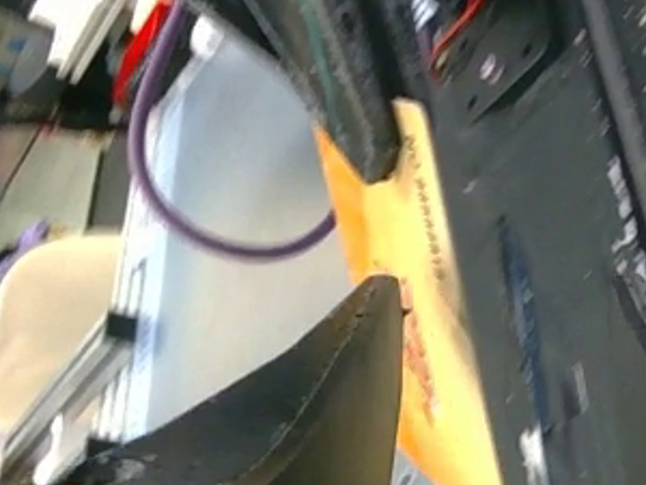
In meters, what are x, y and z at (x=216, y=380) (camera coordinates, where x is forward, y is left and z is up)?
(0.627, 0.064, -0.087)

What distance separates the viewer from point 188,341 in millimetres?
697

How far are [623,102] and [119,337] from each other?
52.9cm

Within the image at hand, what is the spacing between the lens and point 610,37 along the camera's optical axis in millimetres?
374

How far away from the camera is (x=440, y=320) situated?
15.4 centimetres

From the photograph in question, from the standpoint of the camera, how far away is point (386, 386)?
124 mm

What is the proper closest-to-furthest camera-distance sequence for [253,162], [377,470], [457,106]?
[377,470] → [457,106] → [253,162]

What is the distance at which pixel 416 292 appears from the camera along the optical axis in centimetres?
15.9

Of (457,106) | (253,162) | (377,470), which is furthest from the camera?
(253,162)

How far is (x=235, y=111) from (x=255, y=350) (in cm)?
24.2

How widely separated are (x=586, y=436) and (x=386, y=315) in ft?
0.712

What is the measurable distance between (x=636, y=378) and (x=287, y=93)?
1.924 ft

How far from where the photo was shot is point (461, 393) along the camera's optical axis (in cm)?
15.7

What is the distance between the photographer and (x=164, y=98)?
97.0 cm

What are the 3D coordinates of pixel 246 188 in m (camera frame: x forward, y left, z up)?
(0.686, 0.051, 0.039)

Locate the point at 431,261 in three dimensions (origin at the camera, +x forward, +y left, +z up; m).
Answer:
(0.151, -0.018, -0.003)

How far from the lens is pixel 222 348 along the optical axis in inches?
24.97

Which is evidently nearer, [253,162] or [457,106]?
[457,106]

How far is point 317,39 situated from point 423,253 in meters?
0.038

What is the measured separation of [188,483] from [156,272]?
752 mm

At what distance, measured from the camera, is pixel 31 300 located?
151.7 cm

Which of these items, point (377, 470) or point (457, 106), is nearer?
point (377, 470)
